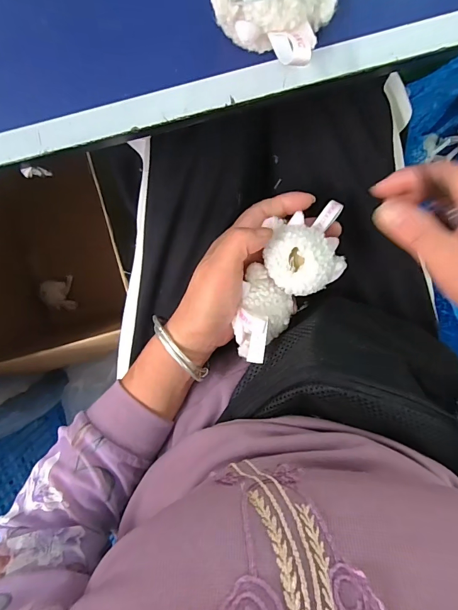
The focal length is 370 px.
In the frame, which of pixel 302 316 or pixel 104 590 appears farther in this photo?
pixel 302 316

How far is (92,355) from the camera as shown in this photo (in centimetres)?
56.5

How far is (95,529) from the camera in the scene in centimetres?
29.7

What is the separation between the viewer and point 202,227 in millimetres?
339

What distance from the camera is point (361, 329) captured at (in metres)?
0.31

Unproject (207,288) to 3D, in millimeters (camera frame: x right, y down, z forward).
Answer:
(-16, -12, 277)

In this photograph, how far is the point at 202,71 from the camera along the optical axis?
267mm

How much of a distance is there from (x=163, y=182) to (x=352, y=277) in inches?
7.69

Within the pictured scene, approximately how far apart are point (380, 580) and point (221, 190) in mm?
290

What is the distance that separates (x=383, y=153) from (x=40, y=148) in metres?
0.28

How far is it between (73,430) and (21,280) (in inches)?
19.18

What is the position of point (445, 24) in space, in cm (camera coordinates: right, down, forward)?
(13.4, -17.5, 22.9)

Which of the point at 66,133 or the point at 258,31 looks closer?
the point at 258,31

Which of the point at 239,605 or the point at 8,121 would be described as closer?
the point at 239,605

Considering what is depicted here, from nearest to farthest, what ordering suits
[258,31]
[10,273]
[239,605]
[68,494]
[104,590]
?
[239,605], [104,590], [258,31], [68,494], [10,273]

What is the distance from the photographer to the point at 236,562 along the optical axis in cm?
17.4

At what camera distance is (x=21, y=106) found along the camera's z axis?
0.25 meters

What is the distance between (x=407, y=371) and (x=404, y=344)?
0.114ft

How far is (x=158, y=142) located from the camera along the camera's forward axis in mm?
337

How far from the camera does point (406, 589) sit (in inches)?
6.43

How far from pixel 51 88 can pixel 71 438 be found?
0.26 m

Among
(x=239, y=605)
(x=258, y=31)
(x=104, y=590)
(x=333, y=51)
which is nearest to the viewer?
(x=239, y=605)

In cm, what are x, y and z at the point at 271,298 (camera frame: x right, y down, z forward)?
(3.4, -0.5, 29.7)
